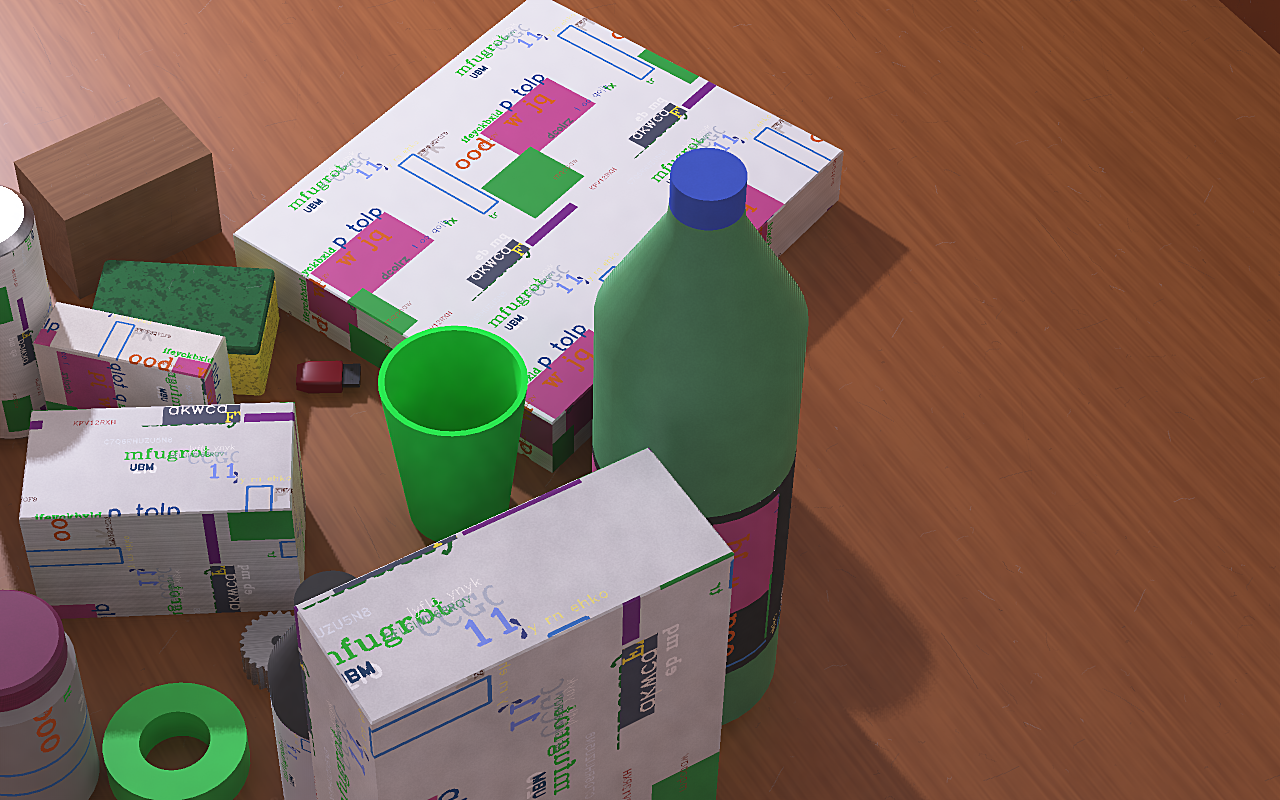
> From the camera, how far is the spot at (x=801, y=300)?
110 centimetres.
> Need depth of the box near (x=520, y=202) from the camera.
143 centimetres.
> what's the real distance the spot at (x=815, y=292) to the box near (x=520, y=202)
16 centimetres.
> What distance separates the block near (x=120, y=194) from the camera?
140 centimetres.
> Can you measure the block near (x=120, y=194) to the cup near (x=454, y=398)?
22 centimetres.
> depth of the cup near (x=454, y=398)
132 centimetres.
